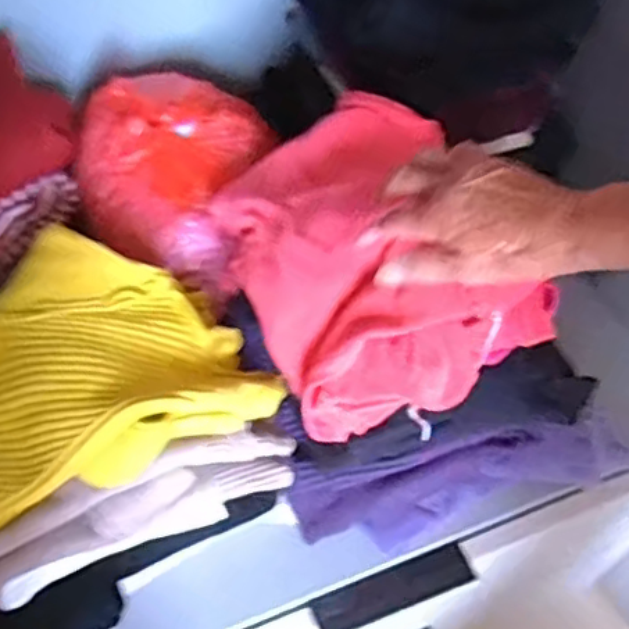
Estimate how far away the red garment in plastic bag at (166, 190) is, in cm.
79.2
